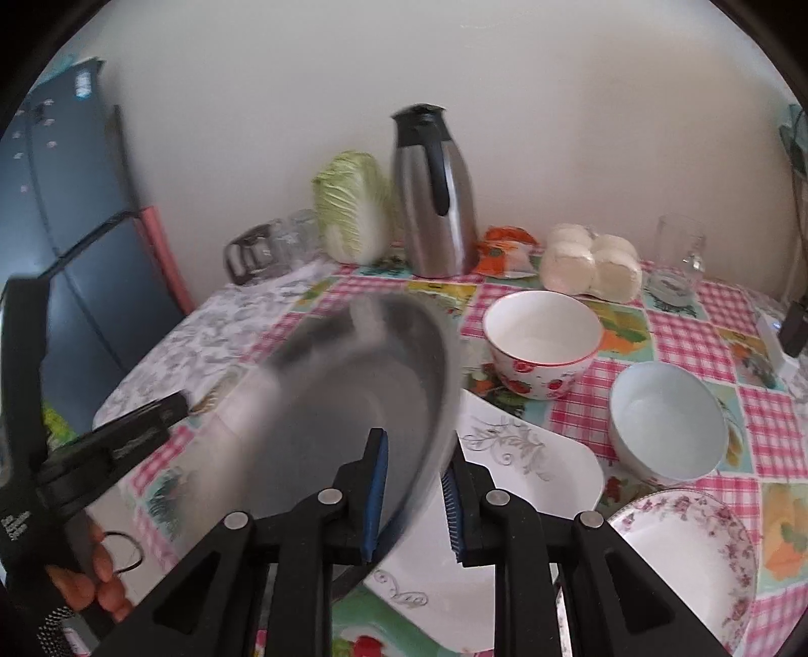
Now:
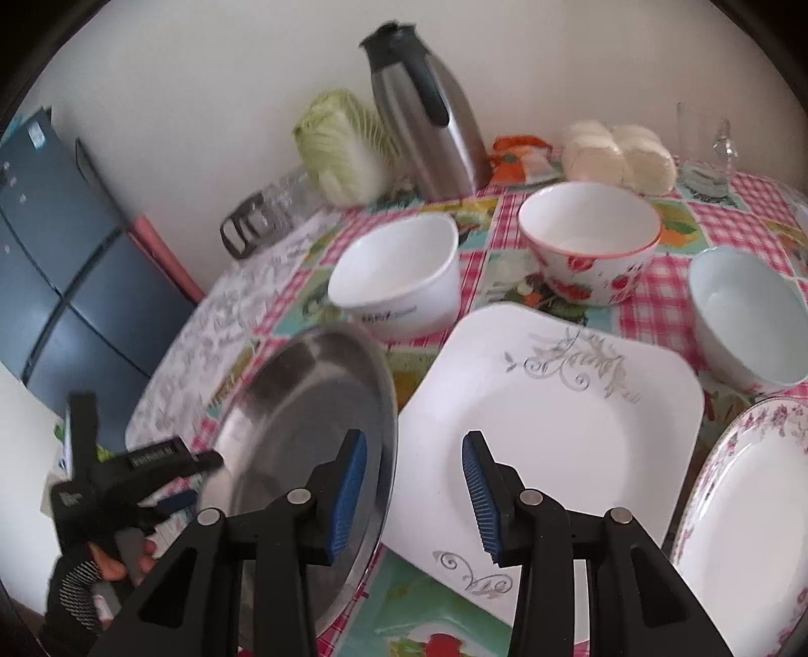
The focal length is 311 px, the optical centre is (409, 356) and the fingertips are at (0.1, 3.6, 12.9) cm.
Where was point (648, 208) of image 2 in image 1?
[597, 323]
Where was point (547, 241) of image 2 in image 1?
[499, 344]
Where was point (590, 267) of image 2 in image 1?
[530, 370]
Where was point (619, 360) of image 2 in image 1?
[540, 447]
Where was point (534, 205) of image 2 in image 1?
[498, 308]
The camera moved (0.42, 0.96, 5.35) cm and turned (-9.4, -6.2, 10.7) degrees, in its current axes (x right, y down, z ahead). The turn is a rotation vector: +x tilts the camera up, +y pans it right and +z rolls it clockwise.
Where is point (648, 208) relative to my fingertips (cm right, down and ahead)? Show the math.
Match in image 1: (597, 323)
Lens distortion: too large to triangulate
Estimated depth ≈ 16.3 cm
Right of the camera ≈ 18.1 cm
Down from the camera ≈ -11.2 cm
Offset = (right, down, depth) − fingertips = (18.1, -11.2, 16.3) − (0.1, 3.6, 12.9) = (18.0, -14.8, 3.4) cm
Would the fingertips close on that exact spot? no
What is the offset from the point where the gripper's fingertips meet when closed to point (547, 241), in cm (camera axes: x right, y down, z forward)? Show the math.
Match in image 1: (499, 344)
Lens distortion: too large to triangulate
Estimated depth ≈ 22.9 cm
Right of the camera ≈ 11.5 cm
Down from the camera ≈ -9.6 cm
Offset = (right, down, depth) − fingertips = (11.5, -9.6, 22.9) − (0.1, 3.6, 12.9) = (11.4, -13.2, 10.0) cm
Would the fingertips close on that exact spot? no
